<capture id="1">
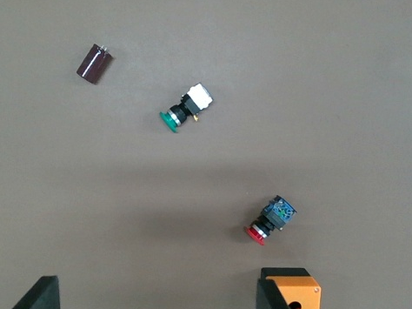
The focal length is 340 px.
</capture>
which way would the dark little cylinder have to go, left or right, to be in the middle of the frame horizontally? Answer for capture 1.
Right

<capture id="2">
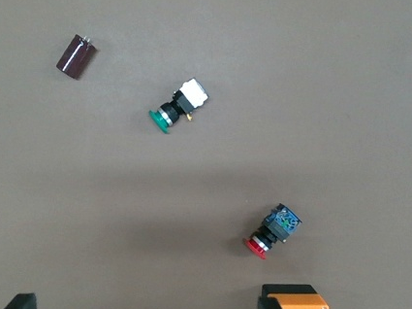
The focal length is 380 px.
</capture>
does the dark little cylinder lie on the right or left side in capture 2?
Left

